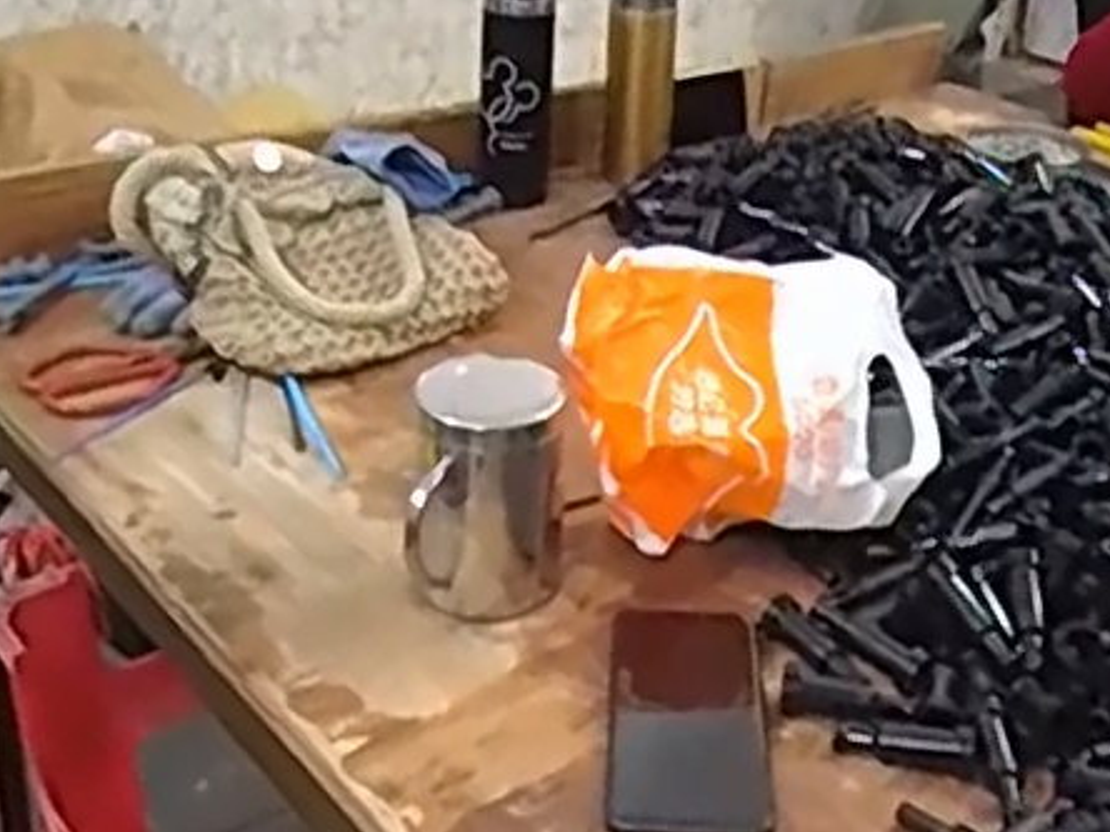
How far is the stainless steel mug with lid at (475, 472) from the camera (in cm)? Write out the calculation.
Edge pixels: (489, 354), (480, 623)
Physical span: about 14.3 cm
Span in pixels = sqrt((489 - 480)^2 + (623 - 354)^2) = 269 px
Focal length: about 1510 px
Depth = focal length * physical span / span in pixels = 1510 * 14.3 / 269 = 80.3 cm
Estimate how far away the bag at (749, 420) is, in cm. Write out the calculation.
Edge pixels: (570, 394), (933, 394)
Physical span: about 20.5 cm
Span in pixels = 933 - 570 = 363 px
Depth = focal length * physical span / span in pixels = 1510 * 20.5 / 363 = 85.3 cm
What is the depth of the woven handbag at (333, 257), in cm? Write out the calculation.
Edge pixels: (134, 158), (450, 338)
Physical span: about 26.3 cm
Span in pixels = sqrt((450 - 134)^2 + (338 - 158)^2) = 364 px
Depth = focal length * physical span / span in pixels = 1510 * 26.3 / 364 = 109.1 cm
